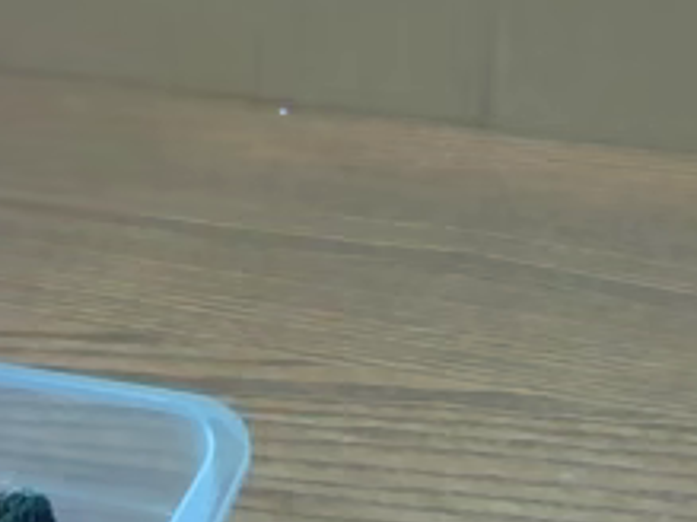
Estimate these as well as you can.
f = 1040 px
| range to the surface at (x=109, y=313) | 0.47 m. |
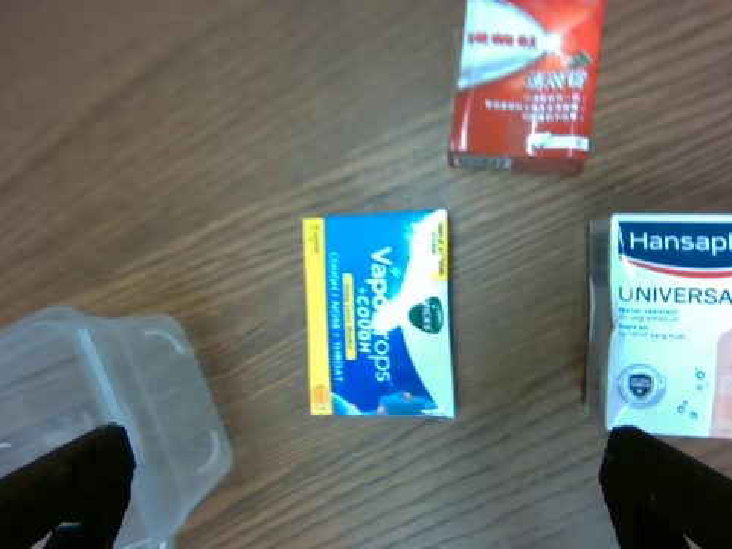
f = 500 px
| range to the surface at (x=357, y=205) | 0.30 m. |
